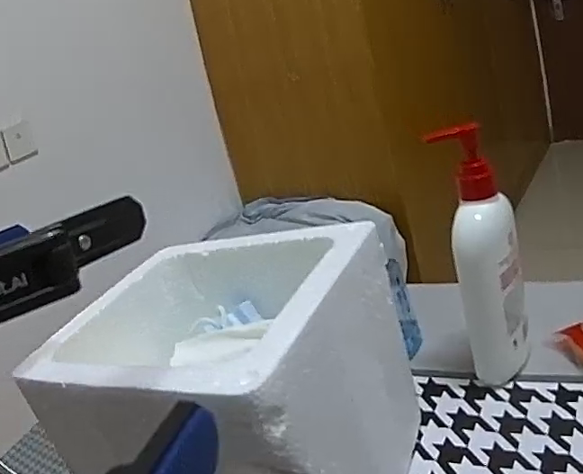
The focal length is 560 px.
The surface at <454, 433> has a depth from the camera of 365 mm.
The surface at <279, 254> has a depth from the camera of 365 mm.
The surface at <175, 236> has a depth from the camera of 1629 mm.
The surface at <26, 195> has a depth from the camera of 1235 mm.
